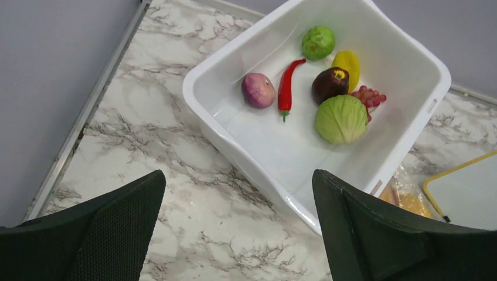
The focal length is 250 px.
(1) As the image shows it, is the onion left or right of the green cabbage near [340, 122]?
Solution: left
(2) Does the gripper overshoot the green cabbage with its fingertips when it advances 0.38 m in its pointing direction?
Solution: yes
